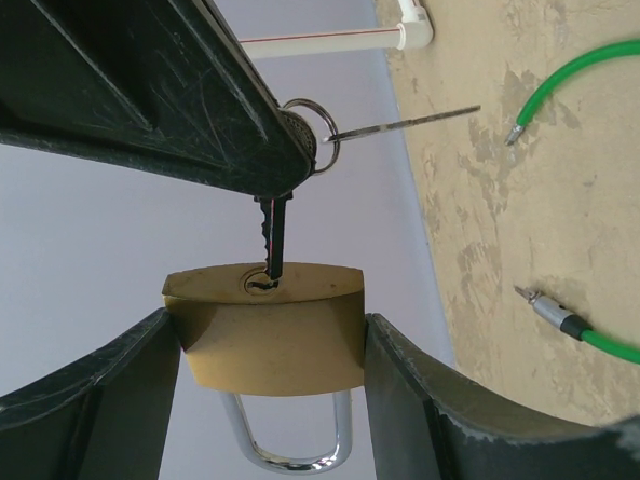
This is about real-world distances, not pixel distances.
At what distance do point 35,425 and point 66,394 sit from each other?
0.061 feet

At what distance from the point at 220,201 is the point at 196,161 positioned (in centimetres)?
63.3

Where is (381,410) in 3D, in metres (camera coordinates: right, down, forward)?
(0.014, 0.040, 0.109)

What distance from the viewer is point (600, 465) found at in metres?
0.039

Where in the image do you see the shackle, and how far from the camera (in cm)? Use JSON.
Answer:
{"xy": [290, 440], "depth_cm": 70.2}

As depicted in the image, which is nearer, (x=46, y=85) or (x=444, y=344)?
(x=46, y=85)

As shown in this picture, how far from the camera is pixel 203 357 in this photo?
5.16 inches

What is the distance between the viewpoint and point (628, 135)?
1.278 ft

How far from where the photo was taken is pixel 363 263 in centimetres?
76.6

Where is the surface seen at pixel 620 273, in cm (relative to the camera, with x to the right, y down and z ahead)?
(26.5, 3.0, 42.0)

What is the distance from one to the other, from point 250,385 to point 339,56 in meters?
0.770

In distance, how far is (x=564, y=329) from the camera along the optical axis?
0.467 meters

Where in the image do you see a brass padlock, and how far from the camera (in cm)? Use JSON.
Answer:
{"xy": [270, 332], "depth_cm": 12.4}

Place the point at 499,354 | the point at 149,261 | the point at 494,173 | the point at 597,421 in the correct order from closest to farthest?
the point at 597,421, the point at 494,173, the point at 499,354, the point at 149,261

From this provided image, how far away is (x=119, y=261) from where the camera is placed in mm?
670

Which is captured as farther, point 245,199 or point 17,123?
point 245,199

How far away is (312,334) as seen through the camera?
4.92 inches

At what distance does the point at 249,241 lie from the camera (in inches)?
28.54

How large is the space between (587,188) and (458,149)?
215 millimetres
